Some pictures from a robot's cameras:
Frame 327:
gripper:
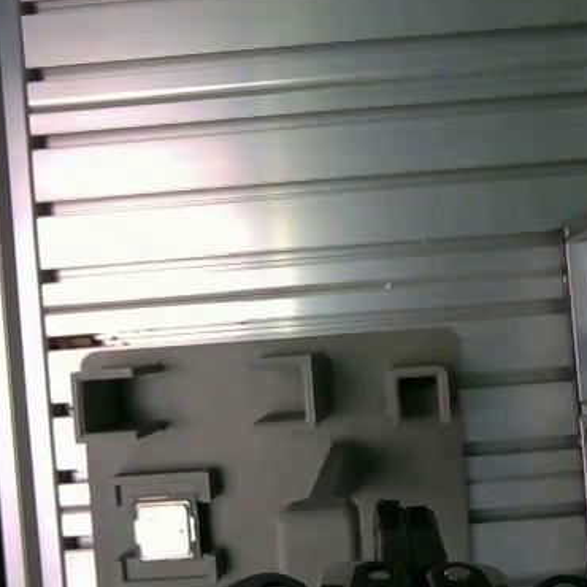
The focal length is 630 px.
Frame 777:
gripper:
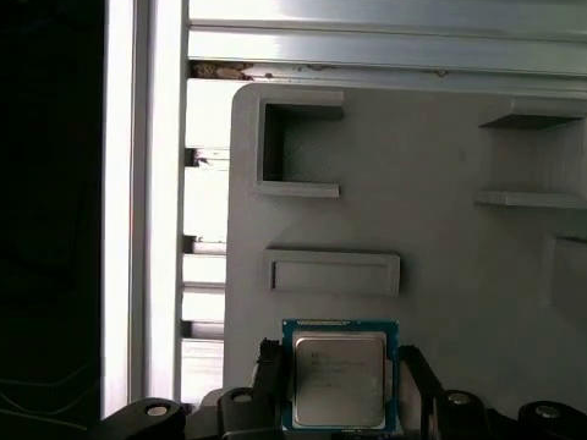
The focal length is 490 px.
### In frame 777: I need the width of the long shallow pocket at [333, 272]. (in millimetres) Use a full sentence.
The long shallow pocket at [333, 272] measures 18 millimeters across.

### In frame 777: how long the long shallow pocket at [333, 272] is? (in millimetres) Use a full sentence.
The longest measurement of the long shallow pocket at [333, 272] is around 57 millimeters.

